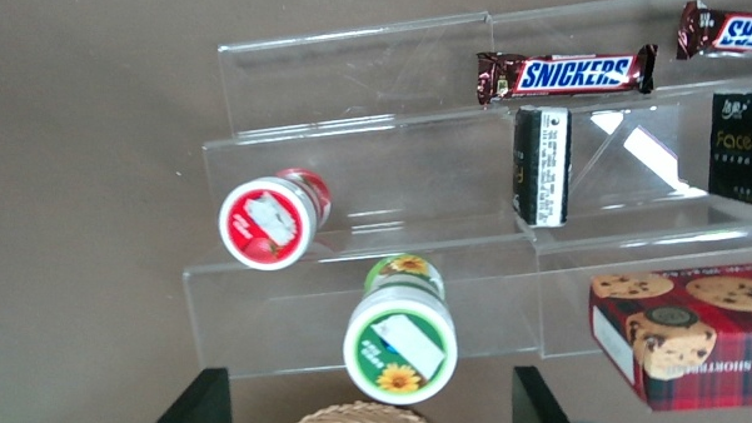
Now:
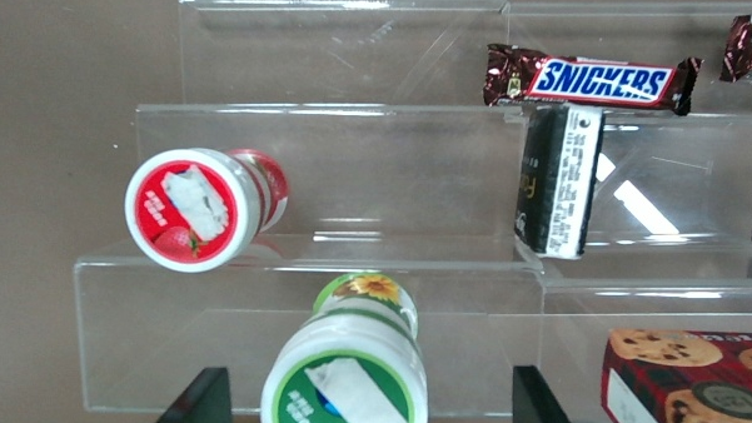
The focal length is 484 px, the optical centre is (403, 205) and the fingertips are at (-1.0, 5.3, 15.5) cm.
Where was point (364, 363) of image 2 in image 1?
[410, 317]
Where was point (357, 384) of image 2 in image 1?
[407, 331]
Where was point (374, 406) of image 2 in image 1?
[420, 344]
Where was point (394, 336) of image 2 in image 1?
[428, 297]
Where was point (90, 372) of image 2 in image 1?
[204, 351]
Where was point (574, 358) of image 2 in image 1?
[570, 302]
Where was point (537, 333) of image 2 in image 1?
[536, 286]
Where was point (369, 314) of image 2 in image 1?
[409, 284]
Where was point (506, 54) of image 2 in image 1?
[492, 60]
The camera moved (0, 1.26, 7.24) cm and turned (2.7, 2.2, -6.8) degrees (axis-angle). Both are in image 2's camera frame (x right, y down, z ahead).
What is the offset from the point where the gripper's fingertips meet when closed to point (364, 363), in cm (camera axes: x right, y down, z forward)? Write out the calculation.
Same point in image 1: (410, 317)
Lens distortion: small
With the camera's turn undone = (410, 317) rotated by (-2.7, -2.2, 6.8) degrees = (377, 340)
Parallax in y = 340 - 363 = -23 px
Pixels from centre = 340 - 205 = 135 px
Depth = (focal length * move down - pixels from centre * move ahead) / parallax = (484 * 1.26 - 135 * 7.24) / (-23) = (609.84 - 977.4) / (-23) = -367.56 / (-23) = 16.0 cm
Right of the camera = (x - centre x) * depth / focal length = (364 - 403) * 16.0 / 484 = -1.3 cm
Down from the camera = (y - centre y) * depth / focal length = (363 - 205) * 16.0 / 484 = 5.2 cm
Offset = (right, down, depth) - fingertips = (-1.3, 5.2, 16.0) - (-1.0, 5.3, 15.5) = (-0.3, -0.1, 0.5) cm
Would closing now pinch that exact spot? maybe
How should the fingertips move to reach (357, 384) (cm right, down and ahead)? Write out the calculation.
Same point in image 1: (407, 331)
Lens distortion: small
With the camera's turn undone = (407, 331) rotated by (-2.7, -2.2, 6.8) degrees = (372, 354)
Parallax in y = 354 - 384 = -30 px
Pixels from centre = 354 - 205 = 149 px
Depth = (focal length * move down - pixels from centre * move ahead) / parallax = (484 * 1.26 - 149 * 7.24) / (-30) = (609.84 - 1078.76) / (-30) = -468.92 / (-30) = 15.6 cm
Right of the camera = (x - centre x) * depth / focal length = (357 - 403) * 15.6 / 484 = -1.5 cm
Down from the camera = (y - centre y) * depth / focal length = (384 - 205) * 15.6 / 484 = 5.8 cm
Offset = (right, down, depth) - fingertips = (-1.5, 5.8, 15.6) - (-1.0, 5.3, 15.5) = (-0.5, 0.5, 0.1) cm
Would closing now pinch that exact spot? yes
